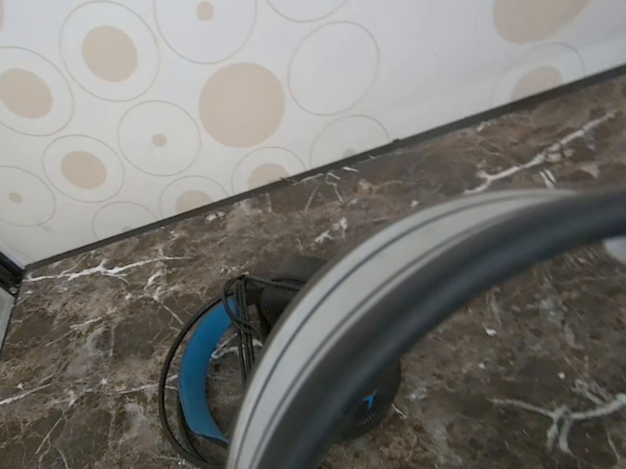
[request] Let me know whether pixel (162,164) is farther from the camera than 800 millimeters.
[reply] Nope.
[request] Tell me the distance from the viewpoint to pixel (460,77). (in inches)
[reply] 22.3 inches.
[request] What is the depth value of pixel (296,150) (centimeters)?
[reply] 58.9 centimeters.
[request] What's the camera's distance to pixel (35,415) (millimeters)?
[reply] 447 millimeters.
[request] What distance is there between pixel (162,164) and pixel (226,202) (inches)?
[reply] 3.8 inches.
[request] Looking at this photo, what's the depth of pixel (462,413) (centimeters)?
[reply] 37.4 centimeters.
